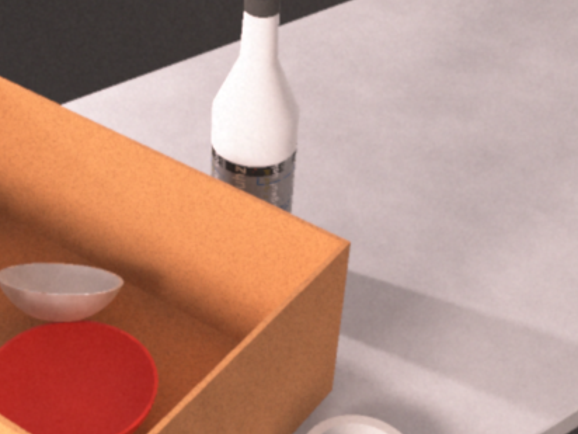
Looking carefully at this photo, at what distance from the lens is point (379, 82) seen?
1.461 meters

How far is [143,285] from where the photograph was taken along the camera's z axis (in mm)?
1151

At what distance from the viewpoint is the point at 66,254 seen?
118.7cm

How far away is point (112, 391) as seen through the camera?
3.444ft

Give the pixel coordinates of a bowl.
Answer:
[59, 283]

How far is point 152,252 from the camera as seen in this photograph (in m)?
1.117

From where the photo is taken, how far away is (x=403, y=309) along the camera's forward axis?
3.819ft

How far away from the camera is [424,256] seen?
122.5cm

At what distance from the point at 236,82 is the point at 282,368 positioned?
0.822 ft

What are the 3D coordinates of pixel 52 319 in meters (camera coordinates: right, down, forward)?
(-0.201, 0.087, 1.043)

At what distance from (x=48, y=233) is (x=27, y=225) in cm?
2.9

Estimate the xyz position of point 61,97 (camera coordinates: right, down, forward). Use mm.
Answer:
(-539, -283, 2898)

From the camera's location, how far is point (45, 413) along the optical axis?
1027mm
